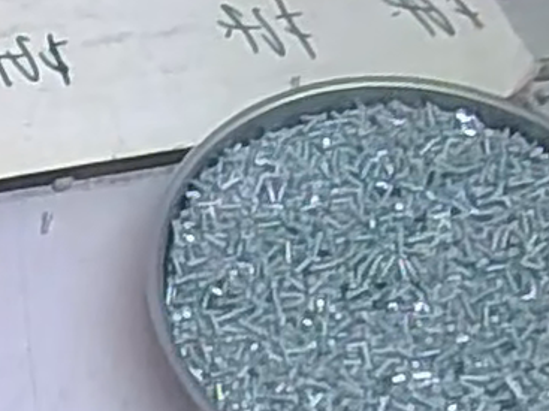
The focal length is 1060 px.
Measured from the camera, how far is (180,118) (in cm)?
33.0

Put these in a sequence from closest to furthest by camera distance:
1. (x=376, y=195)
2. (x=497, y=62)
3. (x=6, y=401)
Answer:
(x=6, y=401) → (x=376, y=195) → (x=497, y=62)

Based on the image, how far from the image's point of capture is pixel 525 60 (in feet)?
1.186

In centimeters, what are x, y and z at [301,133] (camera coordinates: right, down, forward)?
(0.8, -2.2, 32.0)

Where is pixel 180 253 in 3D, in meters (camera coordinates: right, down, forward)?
(-0.025, 0.013, 0.287)

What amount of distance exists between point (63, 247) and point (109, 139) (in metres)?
0.036

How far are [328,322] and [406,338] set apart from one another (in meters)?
0.020

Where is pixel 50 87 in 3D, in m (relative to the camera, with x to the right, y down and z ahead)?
(-0.072, -0.038, 0.338)

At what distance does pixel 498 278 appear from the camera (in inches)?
11.57

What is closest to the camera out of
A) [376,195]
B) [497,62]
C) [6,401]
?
[6,401]

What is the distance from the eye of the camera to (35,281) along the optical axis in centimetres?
30.4

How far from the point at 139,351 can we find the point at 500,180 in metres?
0.113

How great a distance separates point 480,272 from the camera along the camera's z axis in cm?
29.5

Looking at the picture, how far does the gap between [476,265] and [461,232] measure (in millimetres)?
11

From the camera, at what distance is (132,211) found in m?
0.323

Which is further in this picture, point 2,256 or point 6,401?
point 2,256

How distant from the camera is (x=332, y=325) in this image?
286 millimetres

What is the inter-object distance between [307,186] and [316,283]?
30 mm

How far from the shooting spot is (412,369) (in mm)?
276

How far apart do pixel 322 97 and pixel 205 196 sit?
0.053m

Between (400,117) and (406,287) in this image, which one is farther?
(400,117)

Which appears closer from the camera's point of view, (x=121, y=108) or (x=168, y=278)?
(x=168, y=278)

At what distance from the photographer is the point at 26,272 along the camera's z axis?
0.306m
